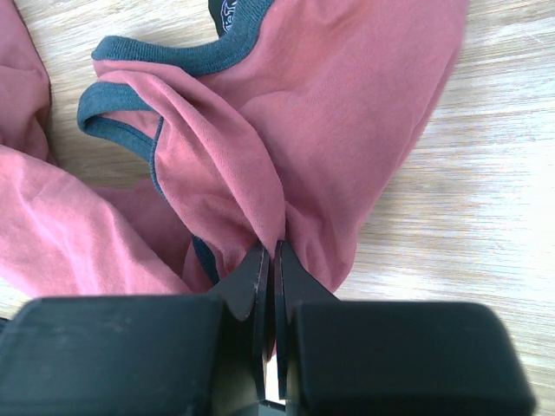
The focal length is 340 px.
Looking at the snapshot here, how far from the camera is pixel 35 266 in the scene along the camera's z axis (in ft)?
0.674

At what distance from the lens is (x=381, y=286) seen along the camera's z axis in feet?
0.603

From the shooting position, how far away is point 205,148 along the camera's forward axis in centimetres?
15.3

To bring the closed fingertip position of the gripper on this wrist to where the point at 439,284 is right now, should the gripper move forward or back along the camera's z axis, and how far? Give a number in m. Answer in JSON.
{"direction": "forward", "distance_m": 0.021}

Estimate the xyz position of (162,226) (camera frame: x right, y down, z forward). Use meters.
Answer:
(-0.073, 0.012, 0.214)

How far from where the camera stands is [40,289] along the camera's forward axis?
205 mm

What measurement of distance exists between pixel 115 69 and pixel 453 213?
0.649ft

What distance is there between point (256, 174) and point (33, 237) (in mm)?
157

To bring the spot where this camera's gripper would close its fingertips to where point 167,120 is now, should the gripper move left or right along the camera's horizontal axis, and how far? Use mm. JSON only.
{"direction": "left", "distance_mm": 49}

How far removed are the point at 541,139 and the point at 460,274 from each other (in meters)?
0.069

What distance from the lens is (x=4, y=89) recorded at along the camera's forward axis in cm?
25.3

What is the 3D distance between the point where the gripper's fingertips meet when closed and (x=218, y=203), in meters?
0.031

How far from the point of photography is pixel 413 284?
0.578ft

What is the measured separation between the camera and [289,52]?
16.8 cm

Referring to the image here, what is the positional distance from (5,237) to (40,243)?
0.073 feet

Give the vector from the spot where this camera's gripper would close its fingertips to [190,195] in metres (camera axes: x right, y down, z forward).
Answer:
(-0.037, -0.023, 0.003)

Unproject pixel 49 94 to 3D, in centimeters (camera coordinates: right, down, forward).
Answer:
(-18.2, -9.0, 26.7)

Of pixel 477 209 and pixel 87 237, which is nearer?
pixel 477 209

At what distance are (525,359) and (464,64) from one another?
140 mm

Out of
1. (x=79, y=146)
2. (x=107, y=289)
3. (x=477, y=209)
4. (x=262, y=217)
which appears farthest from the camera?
(x=79, y=146)

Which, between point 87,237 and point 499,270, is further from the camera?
point 87,237

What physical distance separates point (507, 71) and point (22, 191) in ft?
0.858

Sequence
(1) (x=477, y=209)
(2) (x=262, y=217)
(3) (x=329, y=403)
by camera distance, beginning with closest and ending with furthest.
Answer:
(3) (x=329, y=403), (2) (x=262, y=217), (1) (x=477, y=209)

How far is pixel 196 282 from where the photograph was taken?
183mm

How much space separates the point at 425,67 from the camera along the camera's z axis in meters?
0.143

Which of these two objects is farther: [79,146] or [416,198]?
[79,146]

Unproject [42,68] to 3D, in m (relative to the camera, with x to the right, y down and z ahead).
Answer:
(-0.183, -0.108, 0.261)
